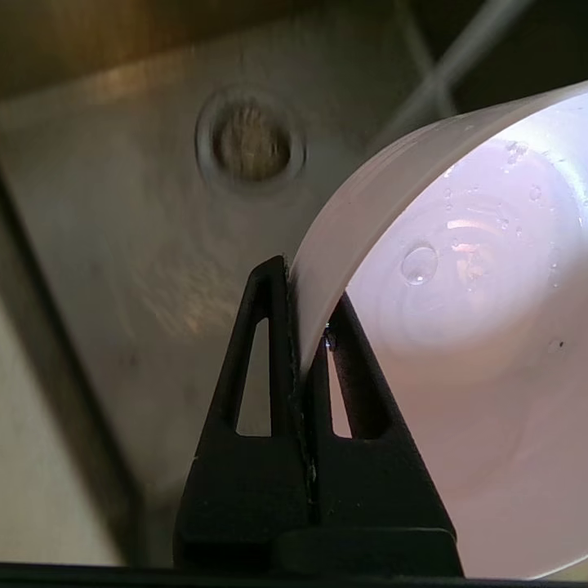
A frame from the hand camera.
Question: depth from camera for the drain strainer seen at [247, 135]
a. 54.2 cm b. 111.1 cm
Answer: a. 54.2 cm

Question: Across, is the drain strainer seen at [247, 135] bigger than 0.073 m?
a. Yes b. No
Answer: a. Yes

